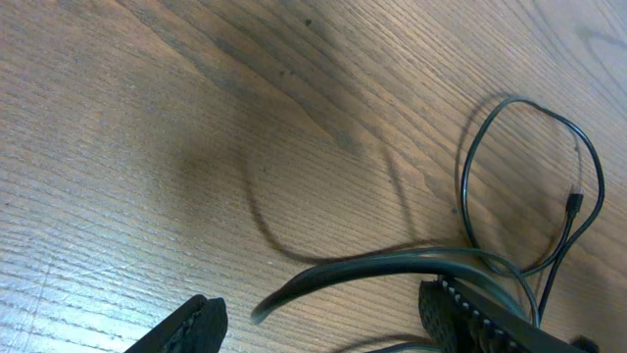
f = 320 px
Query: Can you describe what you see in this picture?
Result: A dark cable lies curled on a wood-grained surface, with part of it rising close to my black gripper fingers.
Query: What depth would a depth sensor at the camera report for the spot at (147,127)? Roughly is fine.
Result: 160 millimeters
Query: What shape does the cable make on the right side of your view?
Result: It curves into a rounded loop.
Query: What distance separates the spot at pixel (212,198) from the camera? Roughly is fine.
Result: 173 millimeters
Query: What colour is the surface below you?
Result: Brown
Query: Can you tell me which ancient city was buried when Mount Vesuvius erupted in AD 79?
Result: Pompeii was buried by that eruption, along with nearby Herculaneum.
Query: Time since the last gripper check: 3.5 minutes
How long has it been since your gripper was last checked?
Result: 3.5 minutes
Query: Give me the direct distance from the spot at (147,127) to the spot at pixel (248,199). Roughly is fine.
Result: 64 millimeters
